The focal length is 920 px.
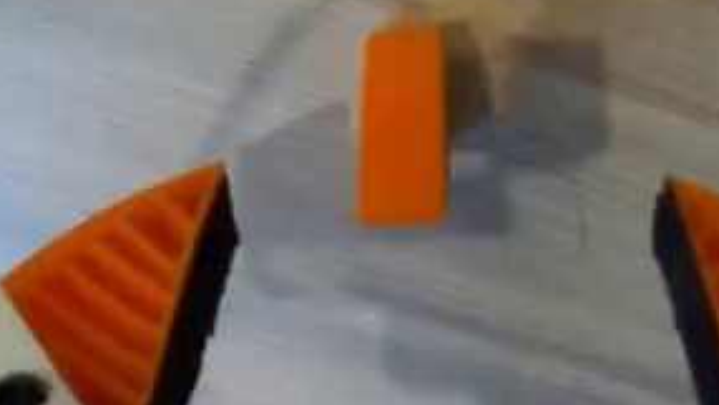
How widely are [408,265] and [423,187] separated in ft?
0.321

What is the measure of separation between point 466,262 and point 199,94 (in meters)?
0.100

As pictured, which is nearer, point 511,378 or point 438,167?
point 438,167

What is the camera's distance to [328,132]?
0.289m

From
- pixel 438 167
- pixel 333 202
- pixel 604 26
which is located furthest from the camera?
pixel 333 202

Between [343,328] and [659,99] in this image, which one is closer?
[659,99]

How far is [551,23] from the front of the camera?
0.274 m

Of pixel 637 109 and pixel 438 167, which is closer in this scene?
pixel 438 167

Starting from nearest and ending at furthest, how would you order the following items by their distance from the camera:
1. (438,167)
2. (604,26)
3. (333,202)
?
(438,167) → (604,26) → (333,202)

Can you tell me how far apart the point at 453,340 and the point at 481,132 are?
0.230 ft

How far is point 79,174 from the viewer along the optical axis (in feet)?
0.987

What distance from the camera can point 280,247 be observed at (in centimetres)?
30.0

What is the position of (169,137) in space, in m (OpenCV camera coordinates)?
(-0.059, -0.021, 0.294)

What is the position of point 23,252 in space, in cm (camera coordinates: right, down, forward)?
(-10.9, 1.6, 30.9)

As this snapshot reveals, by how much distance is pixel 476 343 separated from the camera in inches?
11.87

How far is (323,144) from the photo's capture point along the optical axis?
0.952 ft

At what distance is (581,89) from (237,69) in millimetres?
107

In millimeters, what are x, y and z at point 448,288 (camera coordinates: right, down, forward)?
(29, 28, 298)

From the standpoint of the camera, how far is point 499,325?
299 mm

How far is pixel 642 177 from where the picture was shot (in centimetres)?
28.2

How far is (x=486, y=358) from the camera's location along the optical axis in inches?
11.90

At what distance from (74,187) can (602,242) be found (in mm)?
170
